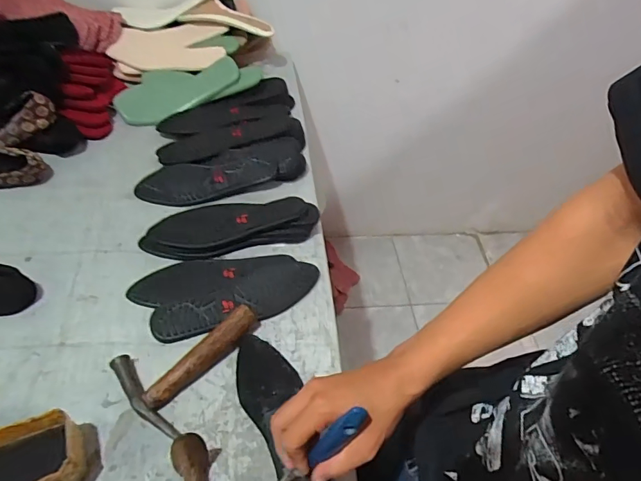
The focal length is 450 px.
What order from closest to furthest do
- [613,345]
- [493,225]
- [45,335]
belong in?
1. [613,345]
2. [45,335]
3. [493,225]

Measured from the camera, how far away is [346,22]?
152.8 centimetres

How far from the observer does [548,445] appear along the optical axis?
27.3cm

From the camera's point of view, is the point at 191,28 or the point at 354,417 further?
the point at 191,28

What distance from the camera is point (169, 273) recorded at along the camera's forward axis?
26.31 inches

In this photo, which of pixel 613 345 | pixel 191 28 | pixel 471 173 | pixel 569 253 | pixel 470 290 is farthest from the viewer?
pixel 471 173

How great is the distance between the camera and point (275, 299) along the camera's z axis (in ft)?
2.123

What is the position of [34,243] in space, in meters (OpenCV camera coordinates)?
(-0.434, 0.004, 0.678)

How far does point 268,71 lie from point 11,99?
511 mm

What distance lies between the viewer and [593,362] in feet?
0.841

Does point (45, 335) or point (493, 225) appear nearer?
point (45, 335)

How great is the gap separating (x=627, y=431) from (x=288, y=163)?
0.643 meters

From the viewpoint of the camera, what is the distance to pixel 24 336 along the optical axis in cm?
59.2

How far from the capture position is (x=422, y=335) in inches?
17.04

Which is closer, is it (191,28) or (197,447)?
(197,447)

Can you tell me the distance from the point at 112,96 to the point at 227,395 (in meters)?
0.643

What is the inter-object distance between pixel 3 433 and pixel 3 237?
327mm

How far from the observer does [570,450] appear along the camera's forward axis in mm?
266

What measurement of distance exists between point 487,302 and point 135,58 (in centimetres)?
86.2

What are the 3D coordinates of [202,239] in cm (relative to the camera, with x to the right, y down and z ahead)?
(-18.0, -0.1, 68.2)

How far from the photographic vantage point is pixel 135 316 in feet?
2.034

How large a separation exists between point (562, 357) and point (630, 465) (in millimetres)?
114

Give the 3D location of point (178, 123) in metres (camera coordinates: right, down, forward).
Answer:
(-0.279, -0.230, 0.878)
